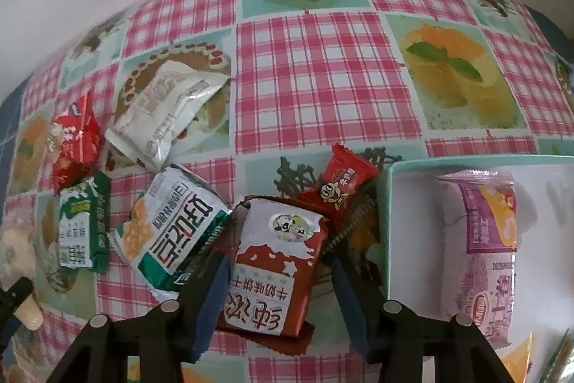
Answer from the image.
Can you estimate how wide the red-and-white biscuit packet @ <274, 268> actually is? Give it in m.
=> Approx. 0.04 meters
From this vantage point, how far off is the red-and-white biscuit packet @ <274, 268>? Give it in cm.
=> Approx. 11 centimeters
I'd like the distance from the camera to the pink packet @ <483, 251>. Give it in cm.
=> Approx. 9 centimeters
